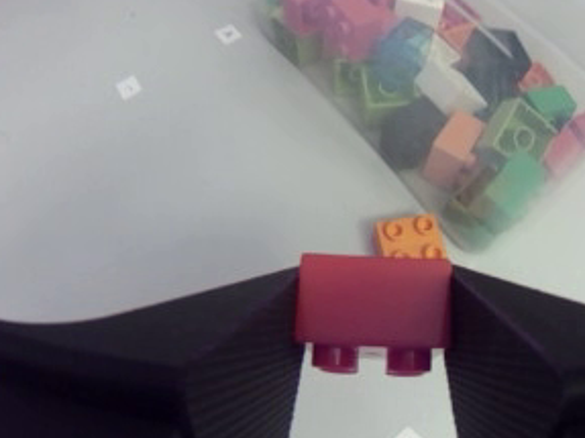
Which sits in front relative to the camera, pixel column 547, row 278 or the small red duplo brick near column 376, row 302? I'd say the small red duplo brick near column 376, row 302.
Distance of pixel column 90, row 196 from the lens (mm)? Roughly 267 millimeters.
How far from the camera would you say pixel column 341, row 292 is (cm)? 9.3 centimeters.
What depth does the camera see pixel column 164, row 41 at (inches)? The camera is 12.8 inches from pixel column 164, row 41.
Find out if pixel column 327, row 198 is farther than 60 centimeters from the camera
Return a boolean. False
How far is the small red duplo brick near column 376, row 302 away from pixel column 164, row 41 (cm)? It's about 30.0 centimeters.
